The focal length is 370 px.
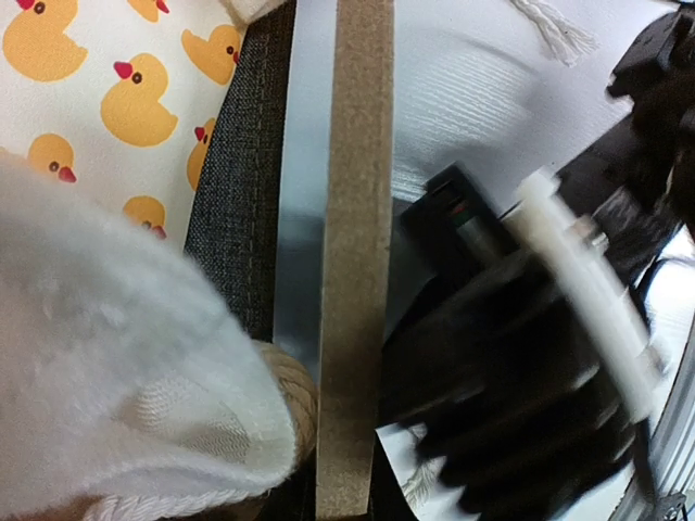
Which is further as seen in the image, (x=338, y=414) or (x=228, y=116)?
(x=228, y=116)

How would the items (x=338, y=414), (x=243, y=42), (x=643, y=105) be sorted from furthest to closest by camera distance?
1. (x=243, y=42)
2. (x=643, y=105)
3. (x=338, y=414)

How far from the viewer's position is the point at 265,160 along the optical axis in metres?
0.170

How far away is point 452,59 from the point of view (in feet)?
0.570

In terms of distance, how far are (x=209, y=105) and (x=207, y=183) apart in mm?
38

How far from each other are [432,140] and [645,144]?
102 millimetres

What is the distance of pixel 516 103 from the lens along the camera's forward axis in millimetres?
178

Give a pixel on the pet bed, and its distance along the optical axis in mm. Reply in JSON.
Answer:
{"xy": [241, 195], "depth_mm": 170}

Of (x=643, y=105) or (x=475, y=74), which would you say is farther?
(x=475, y=74)

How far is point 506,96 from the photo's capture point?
0.582ft

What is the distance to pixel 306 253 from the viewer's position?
175 millimetres

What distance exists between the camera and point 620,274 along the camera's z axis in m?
0.106

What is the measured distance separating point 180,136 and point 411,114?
0.110m

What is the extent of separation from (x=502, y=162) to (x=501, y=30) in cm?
8.3

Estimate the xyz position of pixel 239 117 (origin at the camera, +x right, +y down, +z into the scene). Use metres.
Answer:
(-0.047, -0.066, 0.168)

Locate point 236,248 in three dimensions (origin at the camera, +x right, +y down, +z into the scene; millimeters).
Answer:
(-48, -3, 172)

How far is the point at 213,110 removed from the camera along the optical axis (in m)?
0.159

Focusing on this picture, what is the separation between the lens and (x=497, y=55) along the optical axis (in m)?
0.176
